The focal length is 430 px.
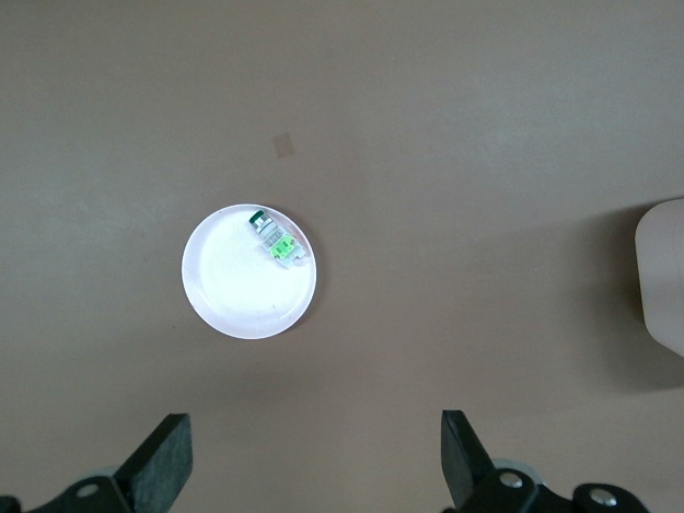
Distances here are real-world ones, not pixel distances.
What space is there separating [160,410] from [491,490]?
2.058ft

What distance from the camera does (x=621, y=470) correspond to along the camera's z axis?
58.7 centimetres

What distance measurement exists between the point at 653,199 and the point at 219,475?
28.33 inches

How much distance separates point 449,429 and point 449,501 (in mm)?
573

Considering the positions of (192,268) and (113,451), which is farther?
(113,451)

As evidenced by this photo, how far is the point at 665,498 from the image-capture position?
58.6cm

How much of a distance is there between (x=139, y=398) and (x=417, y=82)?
59.5cm

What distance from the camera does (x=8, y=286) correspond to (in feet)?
2.027

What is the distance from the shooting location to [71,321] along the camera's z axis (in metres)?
0.617

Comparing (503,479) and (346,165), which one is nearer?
(503,479)

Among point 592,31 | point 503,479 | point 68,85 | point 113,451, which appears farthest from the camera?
point 113,451

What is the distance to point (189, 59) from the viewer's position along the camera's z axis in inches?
22.44

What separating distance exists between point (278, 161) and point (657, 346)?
0.573 metres

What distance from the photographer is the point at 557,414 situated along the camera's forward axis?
58.5 cm

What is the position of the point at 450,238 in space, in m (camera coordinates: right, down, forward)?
(0.146, -0.024, 0.571)

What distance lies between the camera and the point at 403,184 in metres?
0.568

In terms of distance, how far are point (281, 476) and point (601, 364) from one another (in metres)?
0.481

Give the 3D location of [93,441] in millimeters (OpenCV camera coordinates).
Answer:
(-374, 278, 633)

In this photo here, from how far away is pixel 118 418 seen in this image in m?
0.627

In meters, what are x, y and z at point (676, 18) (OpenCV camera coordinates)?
(0.419, -0.298, 0.527)

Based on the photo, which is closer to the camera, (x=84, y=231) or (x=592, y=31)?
(x=592, y=31)

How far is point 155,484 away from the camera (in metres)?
0.122

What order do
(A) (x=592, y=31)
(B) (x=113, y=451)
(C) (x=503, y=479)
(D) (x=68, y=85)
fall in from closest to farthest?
(C) (x=503, y=479) < (A) (x=592, y=31) < (D) (x=68, y=85) < (B) (x=113, y=451)
